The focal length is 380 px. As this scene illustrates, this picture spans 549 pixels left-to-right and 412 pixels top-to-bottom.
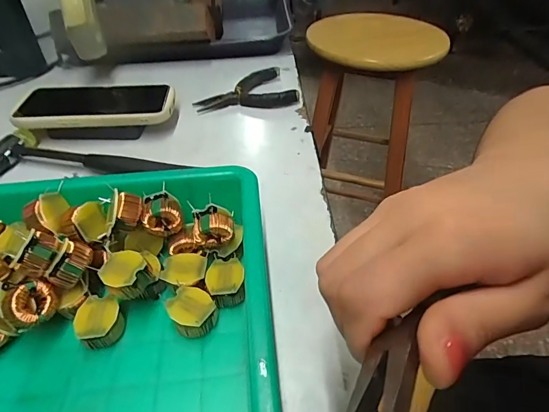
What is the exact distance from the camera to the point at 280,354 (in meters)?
0.235

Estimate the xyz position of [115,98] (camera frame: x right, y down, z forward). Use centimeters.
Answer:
(-18.8, -12.7, 44.8)

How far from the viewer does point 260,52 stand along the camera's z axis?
59.2 cm

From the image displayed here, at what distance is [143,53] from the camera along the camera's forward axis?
575 millimetres

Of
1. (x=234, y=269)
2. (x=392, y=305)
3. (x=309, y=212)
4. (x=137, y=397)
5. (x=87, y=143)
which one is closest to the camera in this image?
(x=392, y=305)

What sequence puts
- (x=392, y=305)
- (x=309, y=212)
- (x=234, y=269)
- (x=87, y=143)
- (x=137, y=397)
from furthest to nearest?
1. (x=87, y=143)
2. (x=309, y=212)
3. (x=234, y=269)
4. (x=137, y=397)
5. (x=392, y=305)

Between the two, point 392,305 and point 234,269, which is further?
point 234,269

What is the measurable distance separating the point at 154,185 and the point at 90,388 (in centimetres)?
13.4

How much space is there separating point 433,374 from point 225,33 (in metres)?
0.785

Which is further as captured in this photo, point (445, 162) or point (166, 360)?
point (445, 162)

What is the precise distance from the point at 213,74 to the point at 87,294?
43.4cm

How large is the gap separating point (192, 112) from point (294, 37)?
188.6cm

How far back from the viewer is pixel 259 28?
73.0 centimetres

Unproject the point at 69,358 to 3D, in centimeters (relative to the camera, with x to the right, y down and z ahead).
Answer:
(-12.6, 9.4, 23.2)

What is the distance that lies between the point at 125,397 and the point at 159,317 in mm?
52

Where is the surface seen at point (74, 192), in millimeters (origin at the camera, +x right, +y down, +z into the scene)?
(-143, -9, 269)

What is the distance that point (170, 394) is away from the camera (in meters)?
0.219

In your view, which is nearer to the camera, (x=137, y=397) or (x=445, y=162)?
(x=137, y=397)

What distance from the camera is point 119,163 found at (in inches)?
14.55

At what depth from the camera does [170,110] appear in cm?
42.0

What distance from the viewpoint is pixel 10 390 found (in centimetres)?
22.1

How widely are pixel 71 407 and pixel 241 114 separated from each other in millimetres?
350

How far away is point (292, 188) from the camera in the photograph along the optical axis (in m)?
0.357
